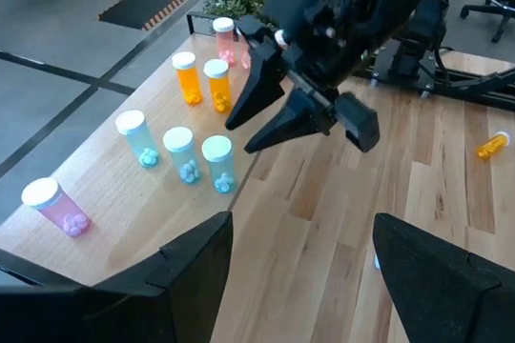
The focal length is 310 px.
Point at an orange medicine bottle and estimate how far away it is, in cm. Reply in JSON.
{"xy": [182, 60], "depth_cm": 35.3}
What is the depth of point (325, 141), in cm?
56.2
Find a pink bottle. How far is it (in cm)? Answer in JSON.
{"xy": [45, 196], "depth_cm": 24.2}
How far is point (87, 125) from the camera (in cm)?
173.4
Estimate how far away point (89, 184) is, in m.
0.32
